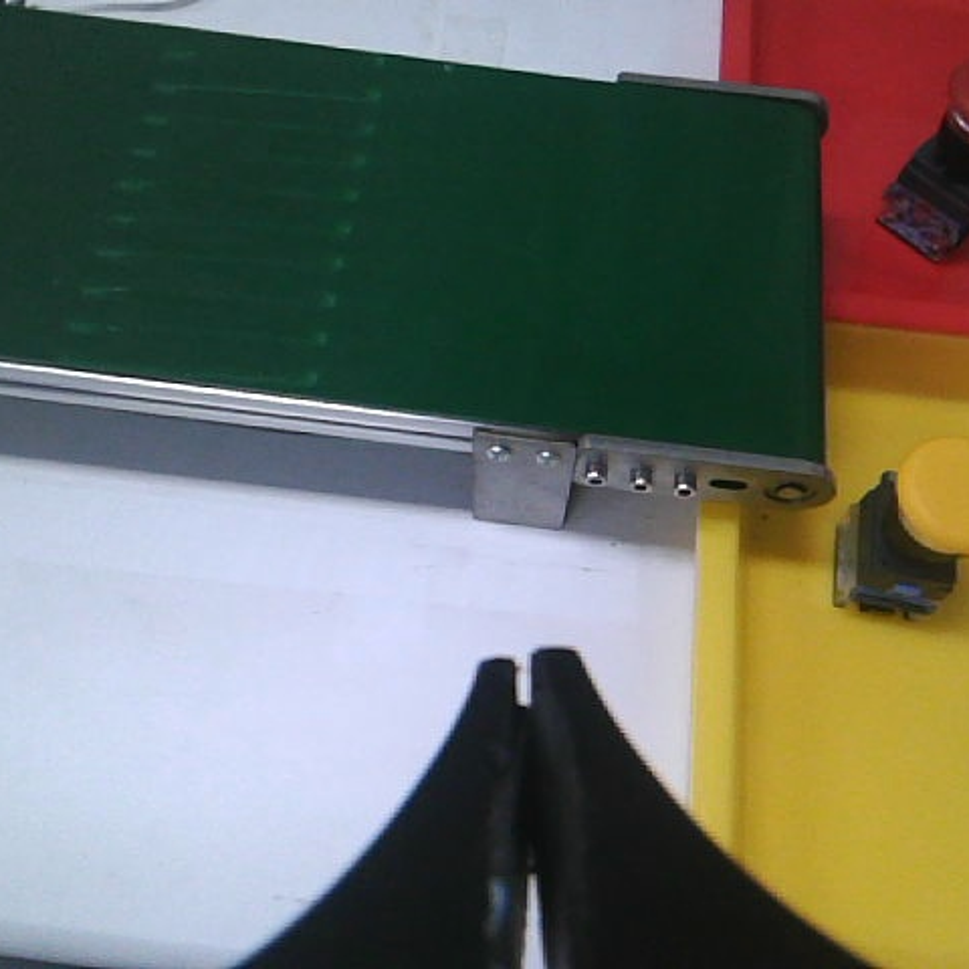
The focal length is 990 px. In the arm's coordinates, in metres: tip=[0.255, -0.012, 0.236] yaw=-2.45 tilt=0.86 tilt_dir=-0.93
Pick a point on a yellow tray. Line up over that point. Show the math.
Yellow tray: pixel (945, 786)
Spot straight below the gripper: (511, 904)
Offset right in the image ≈ 0.144 m
Offset up in the image ≈ 0.034 m
Image right, in the arm's axes = (cos(yaw), sin(yaw)) = (cos(-2.45), sin(-2.45)) = (-0.770, -0.638)
Image up, in the arm's axes = (-sin(yaw), cos(yaw)) = (0.638, -0.770)
Move = offset right * image right + offset up * image up = 0.144 * (-0.770, -0.638) + 0.034 * (0.638, -0.770) = (-0.089, -0.118) m
Goal = tip + move = (0.255, -0.012) + (-0.089, -0.118) = (0.166, -0.130) m
Length of the move = sqrt((-0.089)^2 + (-0.118)^2) = 0.148 m
Lined up to begin with (within 0.02 m)? 0.148 >= 0.02, so no
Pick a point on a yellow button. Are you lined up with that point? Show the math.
Yellow button: pixel (963, 505)
Spot straight below the gripper: (511, 904)
Offset right in the image ≈ 0.133 m
Offset up in the image ≈ 0.100 m
Image right, in the arm's axes = (cos(yaw), sin(yaw)) = (cos(-2.45), sin(-2.45)) = (-0.770, -0.638)
Image up, in the arm's axes = (-sin(yaw), cos(yaw)) = (0.638, -0.770)
Move = offset right * image right + offset up * image up = 0.133 * (-0.770, -0.638) + 0.100 * (0.638, -0.770) = (-0.039, -0.162) m
Goal = tip + move = (0.255, -0.012) + (-0.039, -0.162) = (0.216, -0.174) m
Length of the move = sqrt((-0.039)^2 + (-0.162)^2) = 0.167 m
Lined up (within 0.02 m)? 0.167 >= 0.02, so no
